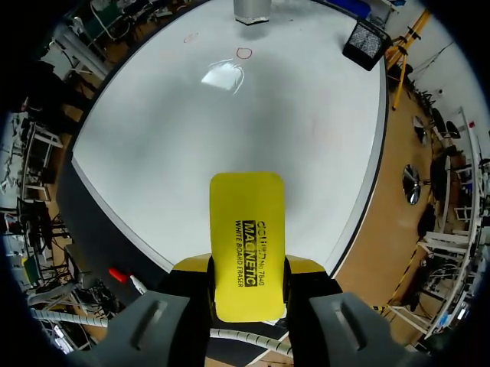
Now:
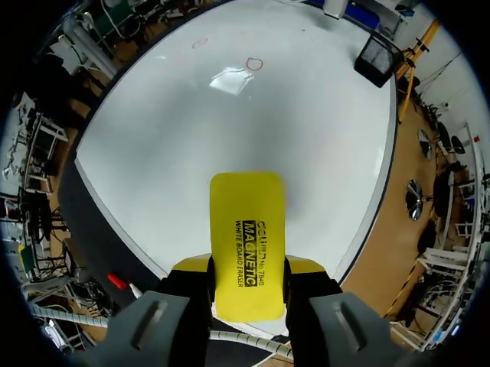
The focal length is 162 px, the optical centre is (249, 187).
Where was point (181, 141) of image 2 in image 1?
[176, 135]
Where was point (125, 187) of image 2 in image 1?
[123, 184]
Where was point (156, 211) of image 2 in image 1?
[156, 205]
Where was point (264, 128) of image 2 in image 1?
[257, 117]
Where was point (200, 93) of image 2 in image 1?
[193, 89]
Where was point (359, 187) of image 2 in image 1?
[353, 171]
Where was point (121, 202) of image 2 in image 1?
[120, 199]
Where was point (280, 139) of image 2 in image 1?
[273, 127]
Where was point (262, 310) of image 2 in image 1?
moved
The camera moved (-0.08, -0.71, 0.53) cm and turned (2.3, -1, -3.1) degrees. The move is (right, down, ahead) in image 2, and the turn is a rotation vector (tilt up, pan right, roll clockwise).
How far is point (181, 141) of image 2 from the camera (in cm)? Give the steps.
In image 1: (176, 135)
Lens distortion: too large to triangulate
Estimated depth ≈ 20.1 cm
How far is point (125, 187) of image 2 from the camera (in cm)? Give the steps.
In image 1: (123, 184)
Lens distortion: too large to triangulate
Estimated depth ≈ 19.7 cm
